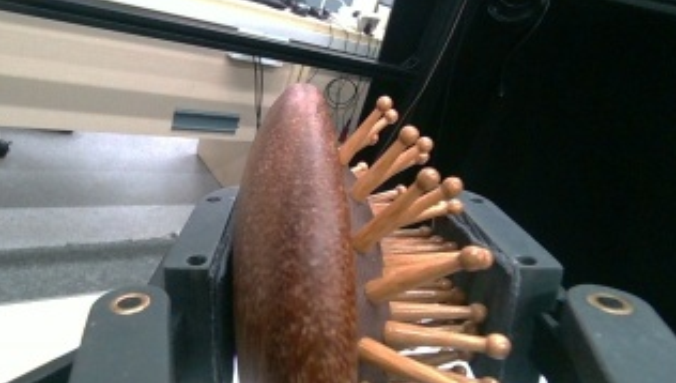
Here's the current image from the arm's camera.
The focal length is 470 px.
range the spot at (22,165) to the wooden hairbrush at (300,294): 177 cm
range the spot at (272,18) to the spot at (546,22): 72 cm
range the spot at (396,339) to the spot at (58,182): 167 cm
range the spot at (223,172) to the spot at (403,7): 95 cm
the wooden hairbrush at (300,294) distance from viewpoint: 7 cm
